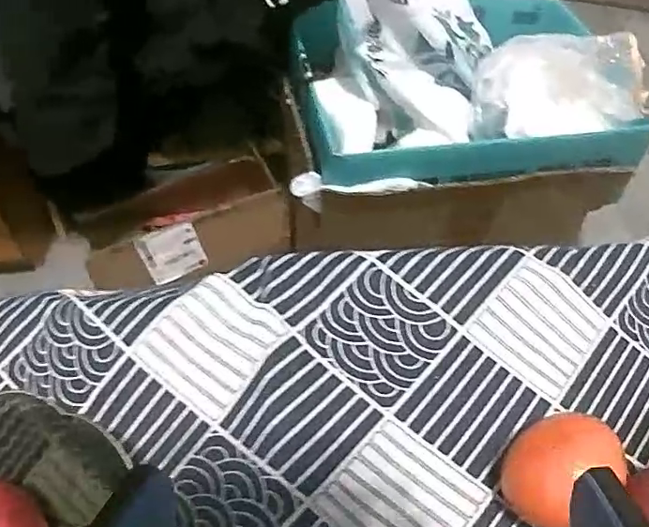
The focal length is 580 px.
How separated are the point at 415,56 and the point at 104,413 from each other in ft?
1.39

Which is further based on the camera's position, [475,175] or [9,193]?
[9,193]

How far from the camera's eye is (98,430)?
26.7 centimetres

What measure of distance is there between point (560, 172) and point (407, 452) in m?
0.36

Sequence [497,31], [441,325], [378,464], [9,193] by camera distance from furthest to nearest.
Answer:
1. [9,193]
2. [497,31]
3. [441,325]
4. [378,464]

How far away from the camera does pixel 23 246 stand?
828 mm

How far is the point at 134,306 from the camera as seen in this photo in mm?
350

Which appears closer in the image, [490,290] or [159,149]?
[490,290]

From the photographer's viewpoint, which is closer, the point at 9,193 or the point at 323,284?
the point at 323,284

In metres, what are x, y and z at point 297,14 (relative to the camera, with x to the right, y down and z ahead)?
(-0.033, -0.277, 0.598)

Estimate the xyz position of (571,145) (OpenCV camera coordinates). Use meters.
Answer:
(0.236, -0.118, 0.512)

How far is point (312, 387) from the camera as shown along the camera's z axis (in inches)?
12.66

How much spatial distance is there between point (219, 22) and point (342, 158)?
0.697ft

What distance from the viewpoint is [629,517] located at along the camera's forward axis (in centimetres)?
8.3

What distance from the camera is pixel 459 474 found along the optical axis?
0.30m

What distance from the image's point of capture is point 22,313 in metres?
0.36

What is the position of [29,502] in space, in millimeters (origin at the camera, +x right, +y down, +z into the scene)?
(-166, 127, 269)

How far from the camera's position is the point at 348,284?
0.36 meters

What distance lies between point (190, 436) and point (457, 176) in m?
0.34

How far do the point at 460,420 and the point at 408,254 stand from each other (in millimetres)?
113

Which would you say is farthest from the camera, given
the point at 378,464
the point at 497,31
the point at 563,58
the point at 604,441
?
the point at 497,31

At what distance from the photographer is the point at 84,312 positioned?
0.35 meters

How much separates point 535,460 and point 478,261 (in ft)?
0.48
